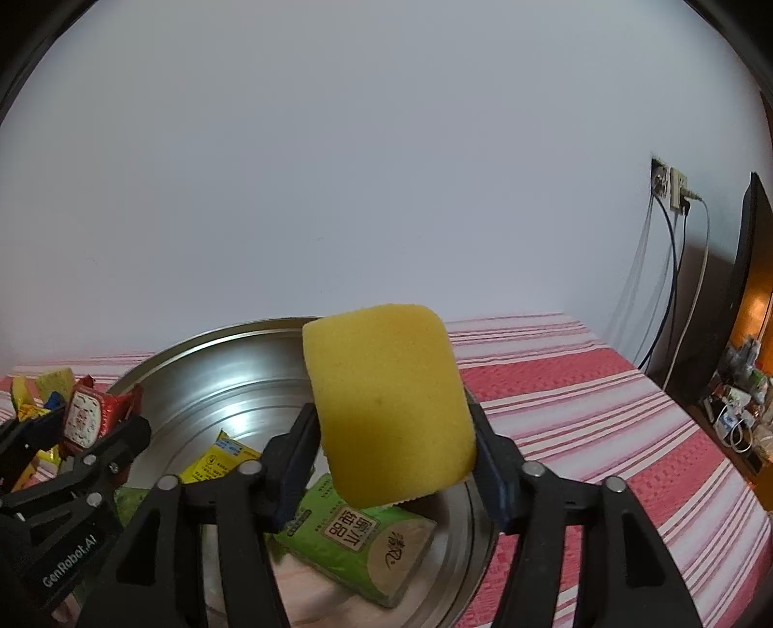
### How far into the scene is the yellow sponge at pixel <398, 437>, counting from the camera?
approximately 91 millimetres

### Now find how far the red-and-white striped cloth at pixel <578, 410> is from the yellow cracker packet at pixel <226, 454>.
approximately 293 millimetres

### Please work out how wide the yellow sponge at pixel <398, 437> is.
approximately 49 millimetres

